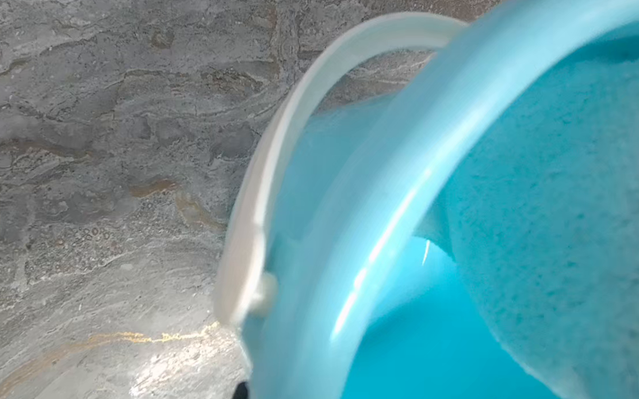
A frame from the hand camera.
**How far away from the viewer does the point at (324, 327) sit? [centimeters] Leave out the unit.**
6.7

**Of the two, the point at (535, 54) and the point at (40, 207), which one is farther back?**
point at (40, 207)

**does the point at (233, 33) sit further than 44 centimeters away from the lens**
Nope

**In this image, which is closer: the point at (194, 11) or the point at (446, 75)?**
point at (446, 75)

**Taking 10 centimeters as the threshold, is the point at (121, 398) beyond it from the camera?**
Yep

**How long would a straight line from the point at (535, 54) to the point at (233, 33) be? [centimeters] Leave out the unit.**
20.4

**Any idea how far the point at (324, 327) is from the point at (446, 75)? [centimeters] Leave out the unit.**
4.4

